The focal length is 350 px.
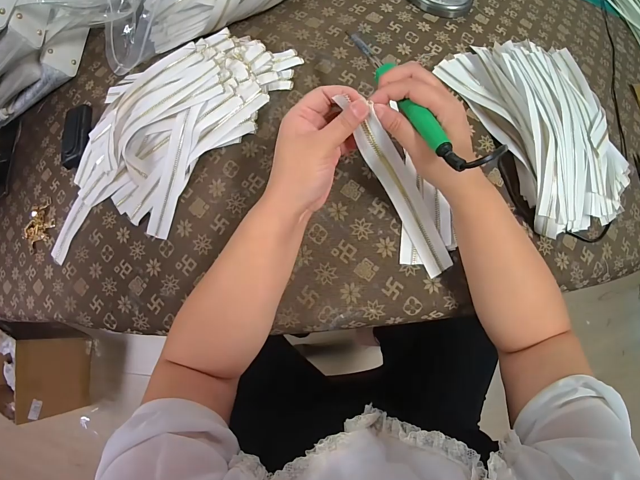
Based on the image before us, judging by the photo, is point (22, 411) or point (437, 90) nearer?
point (437, 90)

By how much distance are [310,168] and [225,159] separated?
0.586 feet

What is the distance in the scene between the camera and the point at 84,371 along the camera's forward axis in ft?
3.627

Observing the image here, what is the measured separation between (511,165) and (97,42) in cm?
72.6

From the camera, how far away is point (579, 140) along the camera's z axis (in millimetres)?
340

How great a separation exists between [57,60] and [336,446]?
710 millimetres

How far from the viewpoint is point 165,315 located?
1.249ft

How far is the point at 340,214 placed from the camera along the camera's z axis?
391mm

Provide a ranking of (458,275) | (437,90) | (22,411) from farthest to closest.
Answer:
(22,411) > (458,275) > (437,90)

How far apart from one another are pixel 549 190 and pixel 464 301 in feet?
0.546

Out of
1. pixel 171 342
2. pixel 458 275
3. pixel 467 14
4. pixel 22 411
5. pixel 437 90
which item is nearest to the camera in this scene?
pixel 437 90

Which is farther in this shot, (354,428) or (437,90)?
(354,428)

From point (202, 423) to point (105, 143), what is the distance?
1.276 feet

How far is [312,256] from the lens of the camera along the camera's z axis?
385 millimetres

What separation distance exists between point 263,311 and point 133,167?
0.259 m

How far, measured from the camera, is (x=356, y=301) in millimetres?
372

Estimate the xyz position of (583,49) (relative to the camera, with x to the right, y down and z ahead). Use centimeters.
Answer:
(49.2, -33.1, 42.0)

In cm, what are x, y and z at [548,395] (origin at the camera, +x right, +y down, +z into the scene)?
(19.8, 13.3, 22.6)

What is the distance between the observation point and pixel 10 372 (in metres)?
0.871

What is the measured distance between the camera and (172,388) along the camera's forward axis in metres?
0.291

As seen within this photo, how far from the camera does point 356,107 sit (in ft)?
0.899

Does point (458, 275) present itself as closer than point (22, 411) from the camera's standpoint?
Yes

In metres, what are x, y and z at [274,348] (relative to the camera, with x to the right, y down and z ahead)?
(-0.080, 0.197, 0.601)
